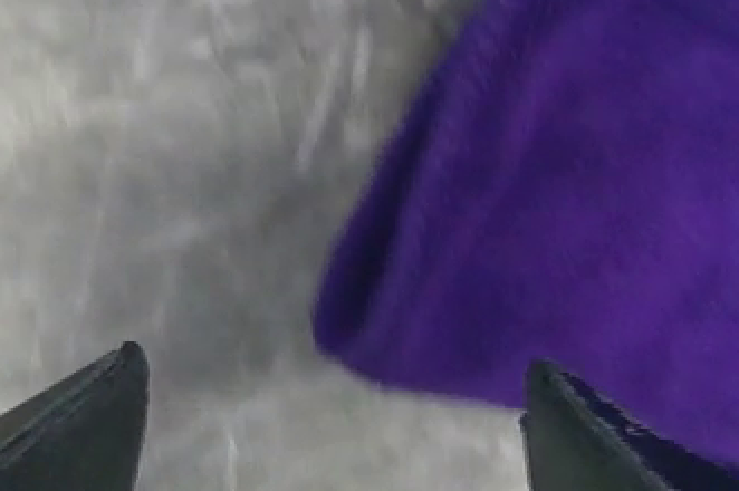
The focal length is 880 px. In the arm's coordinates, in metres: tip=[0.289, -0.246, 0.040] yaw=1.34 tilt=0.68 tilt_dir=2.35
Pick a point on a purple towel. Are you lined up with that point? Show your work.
Purple towel: at (731, 155)
Where the gripper would land if lowered straight down: (279, 313)
Error right in the image ≈ 0.100 m
Error up in the image ≈ 0.029 m
Image right, in the arm's axes = (cos(yaw), sin(yaw)) = (cos(1.34), sin(1.34)) = (0.229, 0.973)
Image up, in the arm's axes = (-sin(yaw), cos(yaw)) = (-0.973, 0.229)
Move = error right × image right + error up × image up = 0.100 × (0.229, 0.973) + 0.029 × (-0.973, 0.229) = (-0.005, 0.104) m
Target = tip + move = (0.289, -0.246) + (-0.005, 0.104) = (0.284, -0.142) m
Length of the move = √((-0.005)² + 0.104²) = 0.104 m
Lined up (within 0.02 m)? 0.104 ≥ 0.02, so no
